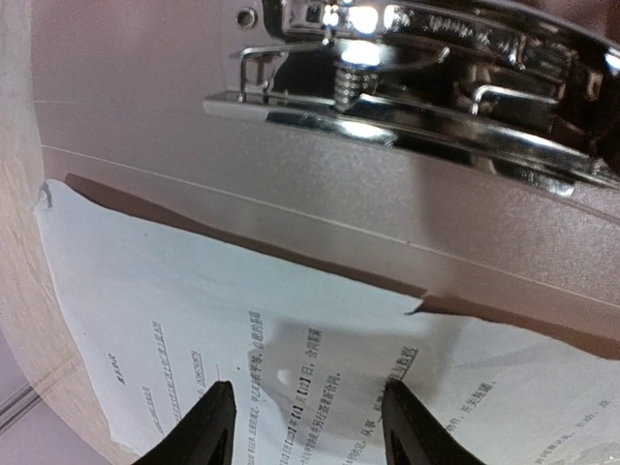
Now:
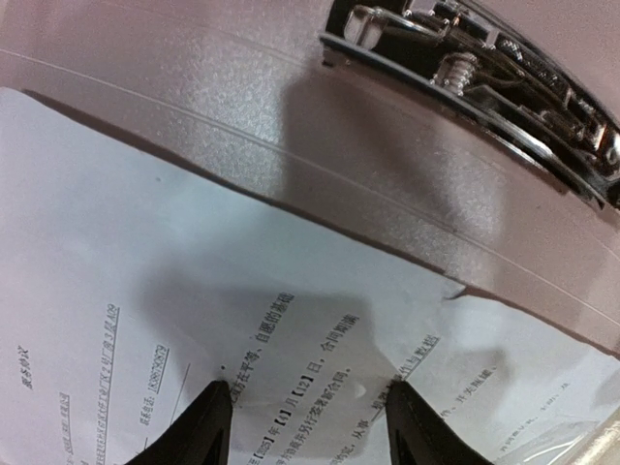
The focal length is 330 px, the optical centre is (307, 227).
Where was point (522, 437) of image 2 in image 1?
[561, 451]
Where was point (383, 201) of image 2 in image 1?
[319, 226]
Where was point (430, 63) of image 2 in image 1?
[321, 78]
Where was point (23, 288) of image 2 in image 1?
[100, 312]
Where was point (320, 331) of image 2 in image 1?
[300, 342]
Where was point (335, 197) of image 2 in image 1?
[277, 228]
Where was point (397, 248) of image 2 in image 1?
[347, 268]
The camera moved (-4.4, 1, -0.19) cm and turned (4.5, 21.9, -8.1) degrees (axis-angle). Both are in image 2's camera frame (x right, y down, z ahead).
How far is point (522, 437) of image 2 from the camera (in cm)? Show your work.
In image 1: (561, 451)
Lens distortion: too large to triangulate
Estimated depth ≈ 10.2 cm
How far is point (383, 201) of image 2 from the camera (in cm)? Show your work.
In image 1: (319, 226)
Lens distortion: small
Corrected for the turn = (319, 226) rotated by (-4.5, -21.9, 8.1) degrees = (186, 245)
Shift in x = 186 − 383 = -197 px
Pixels from centre = 186 − 307 = -121 px
Depth = (focal length × move right − pixels from centre × move ahead) ÷ shift = (330 × (-4.4) − (-121) × (-0.19)) ÷ (-197) = (-1452 − 22.99) ÷ (-197) = -1474.99 ÷ (-197) = 7.5 cm
